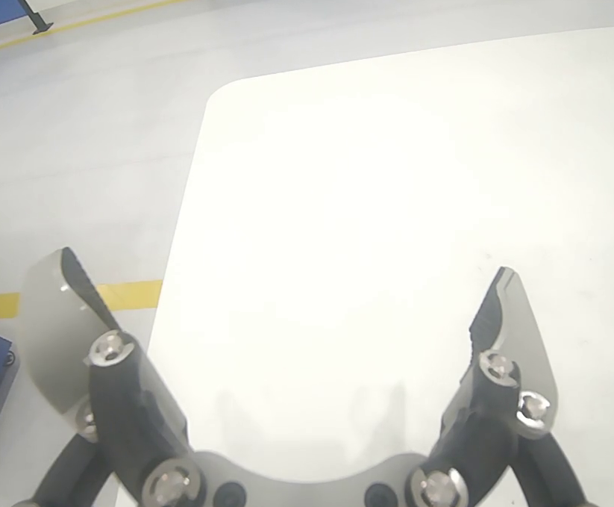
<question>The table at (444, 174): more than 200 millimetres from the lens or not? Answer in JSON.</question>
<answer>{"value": true}</answer>
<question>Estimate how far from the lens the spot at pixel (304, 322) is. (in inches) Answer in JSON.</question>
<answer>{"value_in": 11.9}</answer>
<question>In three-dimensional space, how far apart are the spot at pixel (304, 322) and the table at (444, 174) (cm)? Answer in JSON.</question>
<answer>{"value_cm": 21.2}</answer>
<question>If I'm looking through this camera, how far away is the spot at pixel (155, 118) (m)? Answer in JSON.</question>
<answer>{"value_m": 1.800}</answer>
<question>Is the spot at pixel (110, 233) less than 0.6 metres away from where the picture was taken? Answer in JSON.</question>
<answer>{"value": false}</answer>
